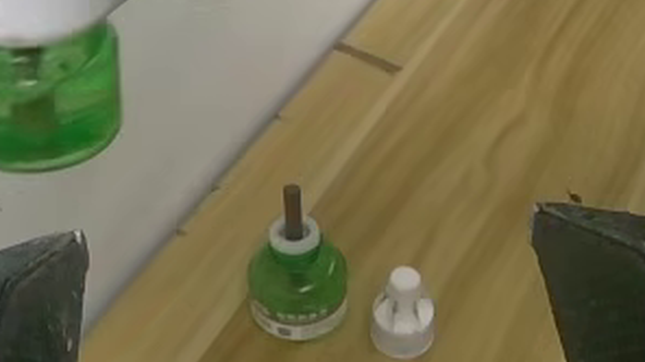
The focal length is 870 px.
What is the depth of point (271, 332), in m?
0.397
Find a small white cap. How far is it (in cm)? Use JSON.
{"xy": [404, 312], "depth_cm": 36.6}
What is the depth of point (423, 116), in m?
0.485
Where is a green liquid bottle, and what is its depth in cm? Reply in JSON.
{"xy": [31, 107], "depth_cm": 18.3}
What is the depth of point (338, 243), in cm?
42.2
